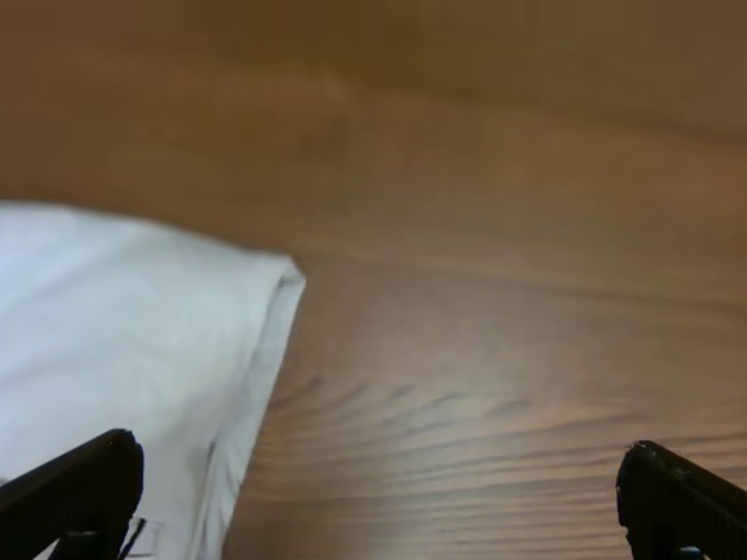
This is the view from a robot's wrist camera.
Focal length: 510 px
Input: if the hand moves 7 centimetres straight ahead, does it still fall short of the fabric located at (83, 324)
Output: Yep
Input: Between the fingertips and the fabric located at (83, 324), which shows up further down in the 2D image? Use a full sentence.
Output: The fingertips are further down in the 2D image.
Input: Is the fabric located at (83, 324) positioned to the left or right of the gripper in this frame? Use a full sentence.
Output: To line up with the fabric located at (83, 324), the gripper must shift left.
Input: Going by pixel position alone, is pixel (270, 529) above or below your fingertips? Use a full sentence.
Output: In the photo, pixel (270, 529) is below the fingertips.
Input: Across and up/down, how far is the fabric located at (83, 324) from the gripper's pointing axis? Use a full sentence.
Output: Aligning the claw with the fabric located at (83, 324) in the gripper frame takes 17.8 centimetres left and 8.1 centimetres down.
